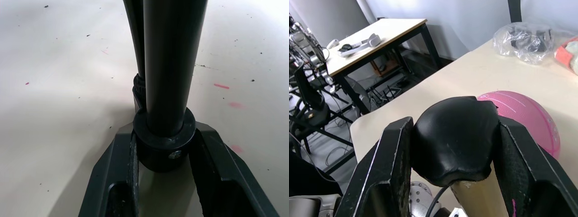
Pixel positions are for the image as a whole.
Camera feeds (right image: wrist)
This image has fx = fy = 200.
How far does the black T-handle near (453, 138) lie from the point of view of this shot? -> 7.7 cm from the camera.
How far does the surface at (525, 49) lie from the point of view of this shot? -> 63.3 cm from the camera.
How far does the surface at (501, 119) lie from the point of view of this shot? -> 8.8 cm from the camera.
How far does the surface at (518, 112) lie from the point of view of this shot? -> 28.2 cm from the camera.
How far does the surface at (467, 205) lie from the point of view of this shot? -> 9.8 cm from the camera.
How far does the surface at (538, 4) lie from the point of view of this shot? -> 78.8 cm from the camera.
